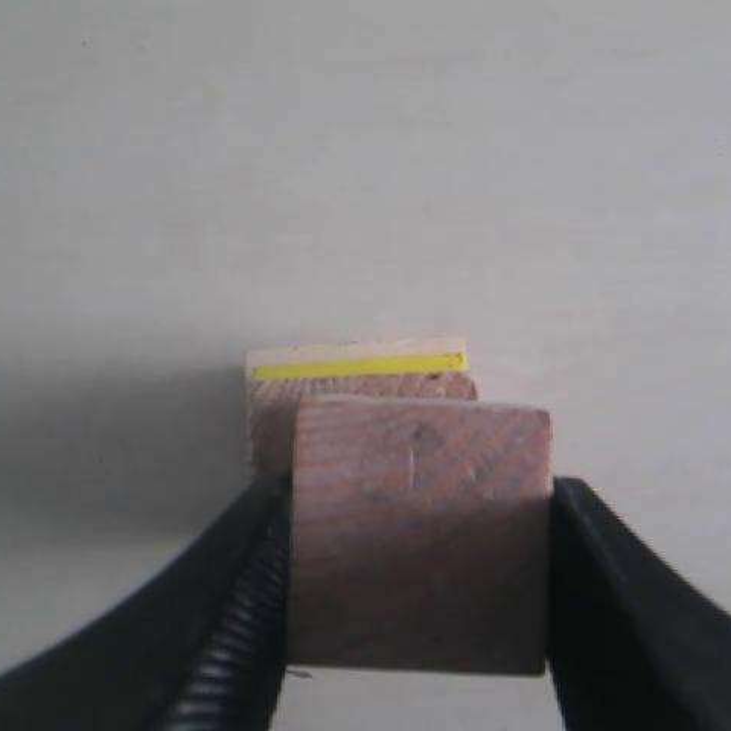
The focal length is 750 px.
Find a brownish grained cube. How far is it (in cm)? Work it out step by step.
Position in the image: (424, 494)
Endpoints: (291, 530), (547, 539)
Size in the image = sqrt((547 - 291)^2 + (539 - 530)^2) = 256 px
Actual size ≈ 3.7 cm
Depth = focal length * actual size / size in the image = 750 * 3.7 / 256 = 10.8 cm
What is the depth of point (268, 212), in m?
0.346
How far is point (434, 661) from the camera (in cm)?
9.1
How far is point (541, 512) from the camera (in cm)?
10.9
